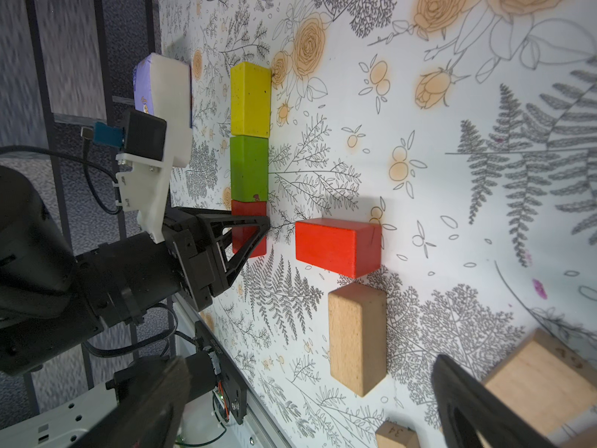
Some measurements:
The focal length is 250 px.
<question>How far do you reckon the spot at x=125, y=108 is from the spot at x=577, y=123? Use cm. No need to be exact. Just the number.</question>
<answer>67</answer>
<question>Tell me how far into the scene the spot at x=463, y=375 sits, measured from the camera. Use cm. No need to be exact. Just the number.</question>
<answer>8</answer>
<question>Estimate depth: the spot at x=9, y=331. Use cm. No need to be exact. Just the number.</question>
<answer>15</answer>
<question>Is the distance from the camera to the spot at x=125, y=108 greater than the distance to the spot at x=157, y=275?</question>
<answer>Yes.</answer>
